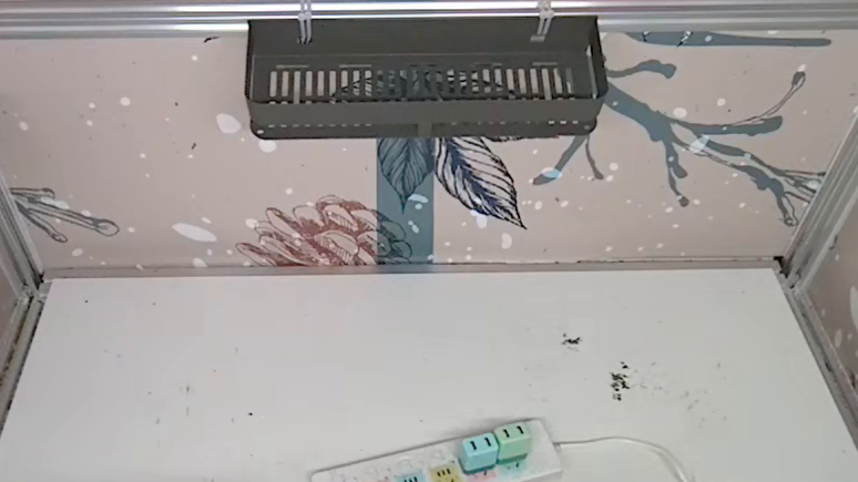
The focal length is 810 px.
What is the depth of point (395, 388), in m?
1.091
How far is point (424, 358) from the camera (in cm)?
113.2
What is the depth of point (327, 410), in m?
1.073
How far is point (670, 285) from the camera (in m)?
1.225
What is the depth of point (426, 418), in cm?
106.3
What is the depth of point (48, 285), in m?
1.245
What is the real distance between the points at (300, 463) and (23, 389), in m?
0.418
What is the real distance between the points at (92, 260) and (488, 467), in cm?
70.8
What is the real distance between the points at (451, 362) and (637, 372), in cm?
25.6
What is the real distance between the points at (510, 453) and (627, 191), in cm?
46.8
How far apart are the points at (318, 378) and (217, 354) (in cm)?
15.6
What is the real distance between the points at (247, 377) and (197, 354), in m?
0.083
